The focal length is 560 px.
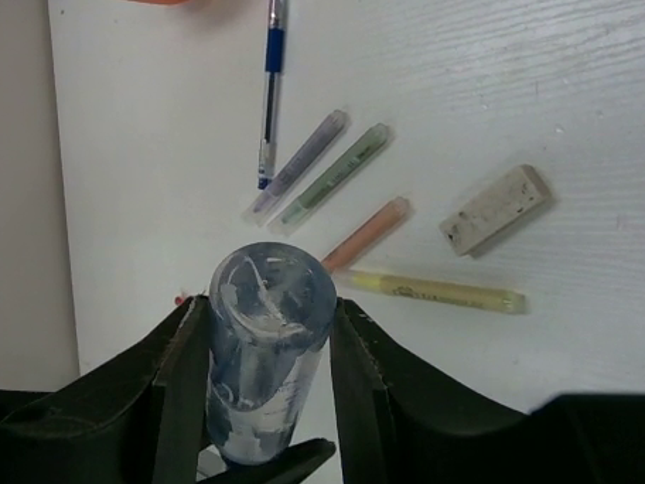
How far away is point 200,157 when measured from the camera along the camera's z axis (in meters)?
0.47

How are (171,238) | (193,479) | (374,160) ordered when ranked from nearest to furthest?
(193,479) < (374,160) < (171,238)

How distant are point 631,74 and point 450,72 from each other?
86 millimetres

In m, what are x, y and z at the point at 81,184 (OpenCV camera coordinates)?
(-0.294, -0.070, 0.653)

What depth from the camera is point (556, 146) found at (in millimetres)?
267

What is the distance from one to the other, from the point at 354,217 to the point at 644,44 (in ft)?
0.57

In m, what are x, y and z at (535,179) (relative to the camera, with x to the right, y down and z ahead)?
(0.099, -0.030, 0.270)

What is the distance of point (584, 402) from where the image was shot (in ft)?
0.12

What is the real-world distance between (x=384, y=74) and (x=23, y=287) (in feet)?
1.84

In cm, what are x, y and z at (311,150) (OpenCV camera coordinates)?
(-0.7, -6.0, 36.6)

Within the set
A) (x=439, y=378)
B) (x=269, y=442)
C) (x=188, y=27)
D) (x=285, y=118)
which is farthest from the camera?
(x=188, y=27)

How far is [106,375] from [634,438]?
0.253 feet

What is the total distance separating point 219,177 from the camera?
0.45 metres

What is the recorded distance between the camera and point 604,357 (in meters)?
0.26

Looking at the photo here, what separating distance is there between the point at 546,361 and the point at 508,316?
0.090 ft

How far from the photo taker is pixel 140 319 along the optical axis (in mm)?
575

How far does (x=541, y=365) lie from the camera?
0.28 metres

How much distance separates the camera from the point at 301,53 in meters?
0.37

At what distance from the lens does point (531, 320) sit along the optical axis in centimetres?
28.4

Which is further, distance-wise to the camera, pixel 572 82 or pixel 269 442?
pixel 572 82

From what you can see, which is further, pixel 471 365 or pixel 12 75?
pixel 12 75

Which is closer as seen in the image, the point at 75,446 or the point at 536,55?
the point at 75,446

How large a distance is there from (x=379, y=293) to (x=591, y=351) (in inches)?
4.77
